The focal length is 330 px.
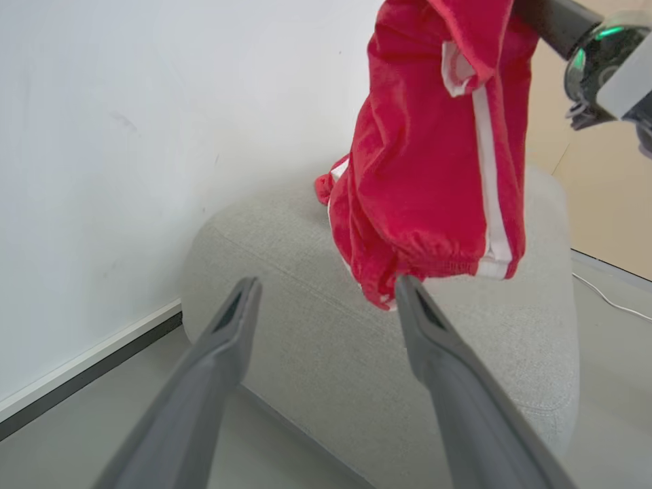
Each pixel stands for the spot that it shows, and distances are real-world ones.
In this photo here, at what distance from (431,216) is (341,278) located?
7.35 inches

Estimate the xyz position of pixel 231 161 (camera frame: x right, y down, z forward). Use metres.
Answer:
(-0.188, -0.166, 0.664)

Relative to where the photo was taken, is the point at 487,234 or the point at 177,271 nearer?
the point at 487,234

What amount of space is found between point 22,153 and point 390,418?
1.718 feet

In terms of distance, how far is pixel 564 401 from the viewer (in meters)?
0.35

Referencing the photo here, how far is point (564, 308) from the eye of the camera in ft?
1.45

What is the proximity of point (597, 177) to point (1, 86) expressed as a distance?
1.79 m

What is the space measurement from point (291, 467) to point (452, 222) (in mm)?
498

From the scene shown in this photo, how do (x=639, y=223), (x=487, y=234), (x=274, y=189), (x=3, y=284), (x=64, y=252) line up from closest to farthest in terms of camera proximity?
(x=487, y=234) → (x=3, y=284) → (x=64, y=252) → (x=274, y=189) → (x=639, y=223)

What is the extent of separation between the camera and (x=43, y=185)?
0.40 meters

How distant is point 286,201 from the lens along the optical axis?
1.762 ft

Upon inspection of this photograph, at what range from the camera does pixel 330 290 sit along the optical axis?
41.2 cm

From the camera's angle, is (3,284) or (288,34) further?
(288,34)

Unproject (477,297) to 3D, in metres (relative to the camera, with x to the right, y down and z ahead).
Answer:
(0.191, 0.067, 0.417)

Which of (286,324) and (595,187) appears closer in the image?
(286,324)

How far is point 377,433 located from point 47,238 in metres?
0.50

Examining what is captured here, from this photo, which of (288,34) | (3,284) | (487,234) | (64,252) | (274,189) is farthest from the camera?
(288,34)

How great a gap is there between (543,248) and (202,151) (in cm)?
60.8

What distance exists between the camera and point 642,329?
1107mm

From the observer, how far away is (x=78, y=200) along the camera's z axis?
1.447 feet

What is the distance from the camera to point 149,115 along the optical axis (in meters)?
0.48

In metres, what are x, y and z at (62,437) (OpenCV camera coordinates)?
(-0.421, 0.307, 0.486)

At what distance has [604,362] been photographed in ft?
3.07
